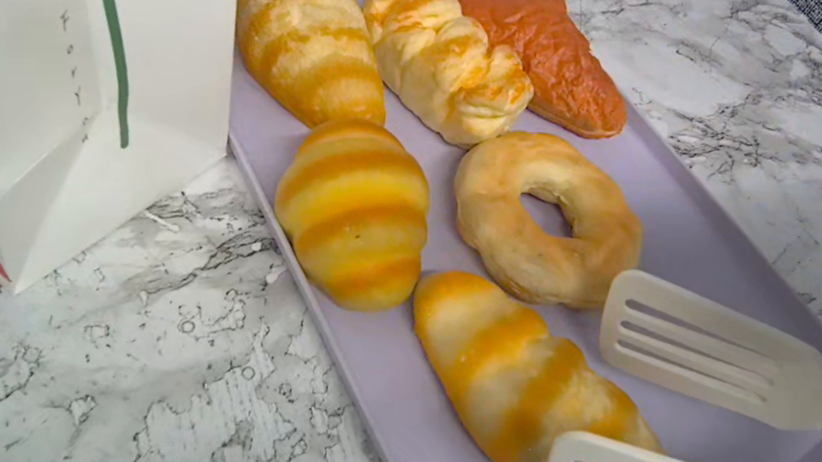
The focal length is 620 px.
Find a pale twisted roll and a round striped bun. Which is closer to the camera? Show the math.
Pale twisted roll: at (447, 57), depth ≈ 34.0 cm
Round striped bun: at (349, 212), depth ≈ 25.8 cm
Comparison: 25.8 < 34.0
Closer: round striped bun
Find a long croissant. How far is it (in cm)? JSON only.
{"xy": [307, 38], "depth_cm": 31.8}
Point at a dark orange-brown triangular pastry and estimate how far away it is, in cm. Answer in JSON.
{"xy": [558, 57], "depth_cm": 38.1}
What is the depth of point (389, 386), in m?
0.265
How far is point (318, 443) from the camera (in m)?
0.243
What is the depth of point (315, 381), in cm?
25.7
